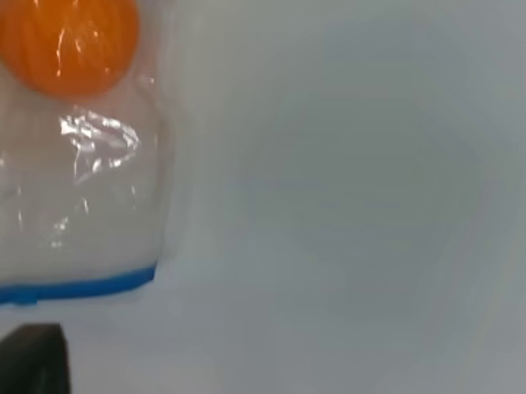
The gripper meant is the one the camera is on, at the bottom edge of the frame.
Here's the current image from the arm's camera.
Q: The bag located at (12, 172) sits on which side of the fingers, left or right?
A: left
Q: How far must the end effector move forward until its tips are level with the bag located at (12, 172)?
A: 33.4 centimeters
